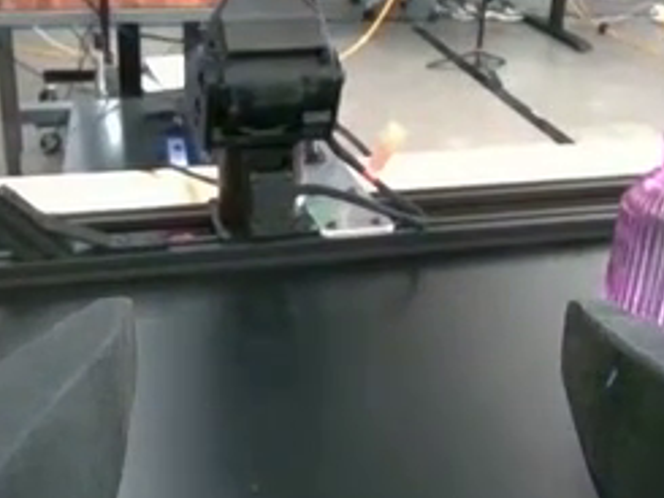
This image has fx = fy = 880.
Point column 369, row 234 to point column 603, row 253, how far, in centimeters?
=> The segment joining point column 369, row 234 and point column 603, row 253 has a length of 16.2 centimeters.
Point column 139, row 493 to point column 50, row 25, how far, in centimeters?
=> The segment joining point column 139, row 493 and point column 50, row 25 has a length of 125.2 centimeters.
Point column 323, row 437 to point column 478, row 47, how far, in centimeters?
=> The segment joining point column 323, row 437 and point column 478, row 47 has a length of 396.4 centimeters.
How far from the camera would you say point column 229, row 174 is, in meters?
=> The range from the camera to point column 229, row 174 is 0.562 meters.
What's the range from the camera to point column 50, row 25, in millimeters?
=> Point column 50, row 25 lies at roughly 1465 millimeters from the camera.
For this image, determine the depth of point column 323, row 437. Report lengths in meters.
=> Point column 323, row 437 sits 0.427 meters from the camera.
